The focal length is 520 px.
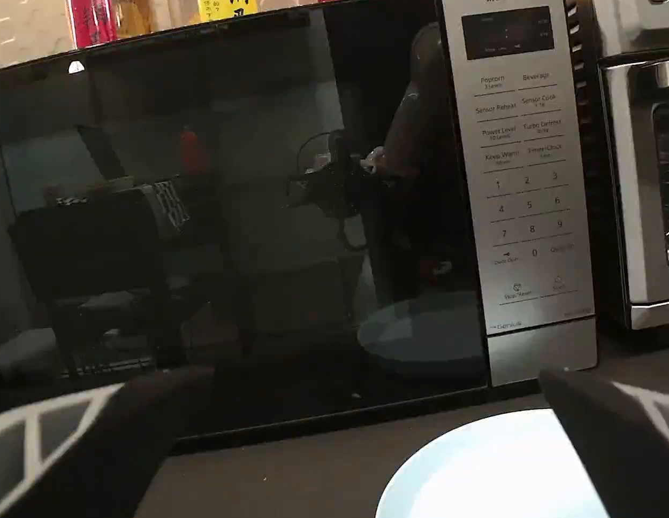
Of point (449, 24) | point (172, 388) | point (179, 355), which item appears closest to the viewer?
point (172, 388)

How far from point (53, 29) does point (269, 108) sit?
563 mm

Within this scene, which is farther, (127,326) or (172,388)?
(127,326)

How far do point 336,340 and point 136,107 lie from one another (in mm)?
212

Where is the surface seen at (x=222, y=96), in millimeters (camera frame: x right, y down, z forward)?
(-75, -108, 342)

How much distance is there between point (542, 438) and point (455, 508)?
7.9 centimetres

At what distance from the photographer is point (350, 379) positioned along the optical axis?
384 millimetres

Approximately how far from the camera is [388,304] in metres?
0.37

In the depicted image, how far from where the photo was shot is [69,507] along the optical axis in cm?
7.4

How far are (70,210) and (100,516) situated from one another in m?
0.32

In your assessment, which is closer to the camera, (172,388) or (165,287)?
(172,388)

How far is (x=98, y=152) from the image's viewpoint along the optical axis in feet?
1.15

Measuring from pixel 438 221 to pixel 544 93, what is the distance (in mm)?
114

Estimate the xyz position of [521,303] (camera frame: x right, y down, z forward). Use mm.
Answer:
(136, 33, 368)

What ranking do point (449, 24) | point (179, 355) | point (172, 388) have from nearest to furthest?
point (172, 388)
point (449, 24)
point (179, 355)

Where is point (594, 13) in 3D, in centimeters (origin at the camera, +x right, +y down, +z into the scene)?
(19.4, -18.5, 35.6)

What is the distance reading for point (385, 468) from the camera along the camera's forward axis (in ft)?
1.10

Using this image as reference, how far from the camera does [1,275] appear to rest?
1.217 ft

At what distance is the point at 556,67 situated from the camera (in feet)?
1.09

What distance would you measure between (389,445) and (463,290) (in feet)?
0.40

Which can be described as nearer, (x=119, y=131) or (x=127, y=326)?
(x=119, y=131)

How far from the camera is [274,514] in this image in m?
0.31

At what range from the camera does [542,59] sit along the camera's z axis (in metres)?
0.33
